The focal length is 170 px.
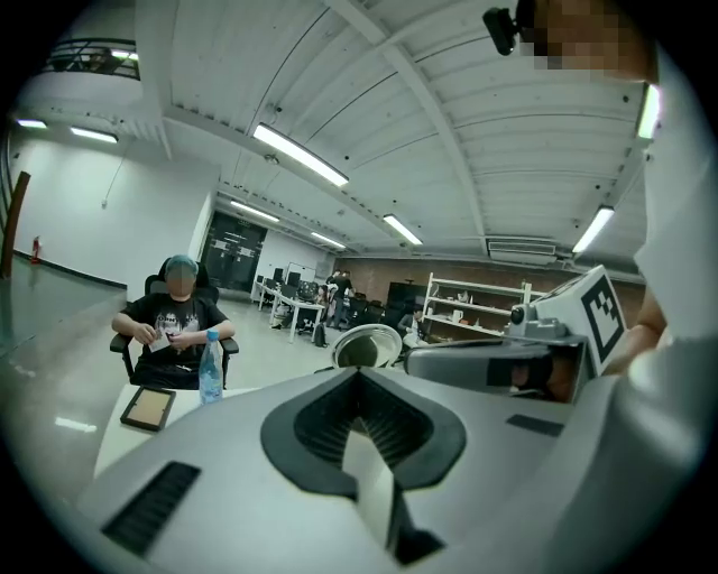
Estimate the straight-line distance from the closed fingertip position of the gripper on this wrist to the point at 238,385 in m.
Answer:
2.017

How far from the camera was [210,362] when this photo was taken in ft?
1.039

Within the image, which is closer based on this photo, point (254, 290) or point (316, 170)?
point (316, 170)

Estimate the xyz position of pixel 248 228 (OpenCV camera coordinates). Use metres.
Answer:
(-3.345, -1.808, 4.479)

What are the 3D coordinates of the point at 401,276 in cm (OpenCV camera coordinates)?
(121.1, -31.2, 471.3)

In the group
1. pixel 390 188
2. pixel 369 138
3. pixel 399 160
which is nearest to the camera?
pixel 369 138

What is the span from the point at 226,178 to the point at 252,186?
639mm

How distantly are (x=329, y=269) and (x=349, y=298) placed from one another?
4.431 feet

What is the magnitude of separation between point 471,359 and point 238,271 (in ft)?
19.001

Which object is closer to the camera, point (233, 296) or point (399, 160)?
point (399, 160)

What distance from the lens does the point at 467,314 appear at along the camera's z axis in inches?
132.08

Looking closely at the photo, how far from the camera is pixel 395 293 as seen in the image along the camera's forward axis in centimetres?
451.6

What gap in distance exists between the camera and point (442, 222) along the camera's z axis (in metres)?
3.020

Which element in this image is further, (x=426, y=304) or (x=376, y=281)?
(x=376, y=281)

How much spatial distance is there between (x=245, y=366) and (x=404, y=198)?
11.172 feet

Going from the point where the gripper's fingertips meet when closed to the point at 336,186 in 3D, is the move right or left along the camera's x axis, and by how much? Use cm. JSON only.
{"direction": "left", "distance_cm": 39.7}

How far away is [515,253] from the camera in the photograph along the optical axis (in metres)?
2.550

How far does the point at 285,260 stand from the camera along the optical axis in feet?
16.370

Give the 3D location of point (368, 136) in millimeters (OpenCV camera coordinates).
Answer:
(113, -1698, 1522)

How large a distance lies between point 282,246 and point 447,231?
14.968ft

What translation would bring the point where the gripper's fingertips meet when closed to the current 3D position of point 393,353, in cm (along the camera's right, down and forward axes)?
(5.7, 7.2, 19.2)

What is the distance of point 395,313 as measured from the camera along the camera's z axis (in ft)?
13.074

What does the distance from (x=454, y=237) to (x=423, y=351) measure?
13.097 ft

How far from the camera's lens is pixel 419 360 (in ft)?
0.371

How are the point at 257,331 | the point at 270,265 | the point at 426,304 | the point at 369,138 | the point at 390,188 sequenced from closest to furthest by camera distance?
the point at 369,138 → the point at 390,188 → the point at 257,331 → the point at 426,304 → the point at 270,265

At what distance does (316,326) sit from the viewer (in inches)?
124.20

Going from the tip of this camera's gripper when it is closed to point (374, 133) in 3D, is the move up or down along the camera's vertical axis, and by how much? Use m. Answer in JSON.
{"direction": "up", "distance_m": 1.743}
